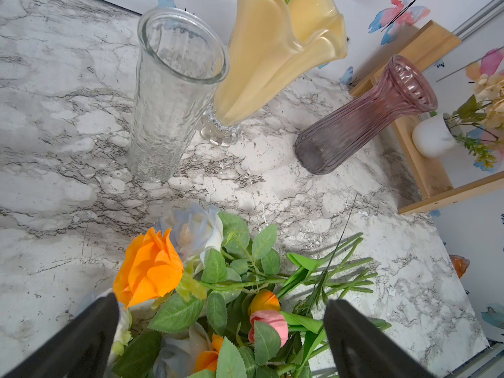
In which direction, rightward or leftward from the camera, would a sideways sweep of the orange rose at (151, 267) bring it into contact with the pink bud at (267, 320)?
rightward
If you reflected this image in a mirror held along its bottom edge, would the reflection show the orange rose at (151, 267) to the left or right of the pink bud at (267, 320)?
left
